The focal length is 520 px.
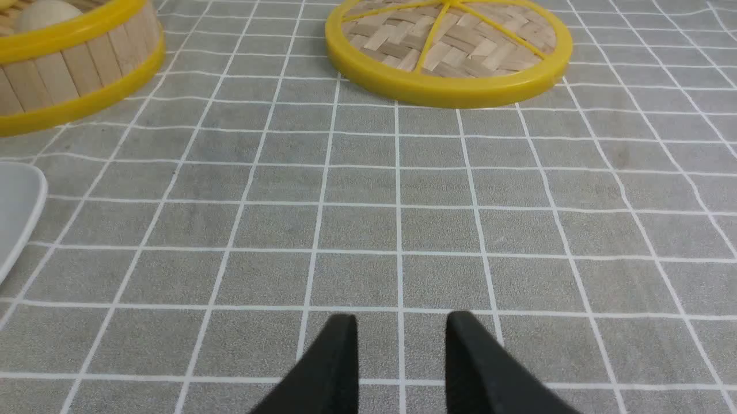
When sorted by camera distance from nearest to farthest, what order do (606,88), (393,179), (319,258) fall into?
(319,258) → (393,179) → (606,88)

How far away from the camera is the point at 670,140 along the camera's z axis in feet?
1.260

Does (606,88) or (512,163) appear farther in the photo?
(606,88)

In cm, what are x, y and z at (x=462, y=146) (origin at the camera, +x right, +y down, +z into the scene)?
(5.9, -5.0, 37.5)

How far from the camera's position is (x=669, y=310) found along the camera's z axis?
0.270 m

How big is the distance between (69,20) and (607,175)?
1.268 ft

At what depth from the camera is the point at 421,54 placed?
1.411 ft

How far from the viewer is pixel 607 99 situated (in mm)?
426

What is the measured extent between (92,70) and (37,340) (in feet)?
0.729

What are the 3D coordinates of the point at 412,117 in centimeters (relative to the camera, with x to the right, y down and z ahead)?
(2.6, -7.7, 40.4)

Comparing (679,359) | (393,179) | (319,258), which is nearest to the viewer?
(679,359)

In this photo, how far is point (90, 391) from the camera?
233 millimetres

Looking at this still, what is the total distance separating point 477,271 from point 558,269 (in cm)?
4.5

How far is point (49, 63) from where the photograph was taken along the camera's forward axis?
14.29 inches

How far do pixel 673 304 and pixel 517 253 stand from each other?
0.270ft

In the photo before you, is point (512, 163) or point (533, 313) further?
point (512, 163)

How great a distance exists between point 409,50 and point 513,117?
0.346 ft

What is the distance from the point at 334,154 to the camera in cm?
36.7

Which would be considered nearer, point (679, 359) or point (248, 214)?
point (679, 359)

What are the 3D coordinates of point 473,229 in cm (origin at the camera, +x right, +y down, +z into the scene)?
(5.6, 0.8, 31.3)

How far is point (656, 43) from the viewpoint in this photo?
0.503 m

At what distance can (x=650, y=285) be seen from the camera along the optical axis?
11.11 inches

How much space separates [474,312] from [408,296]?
35mm
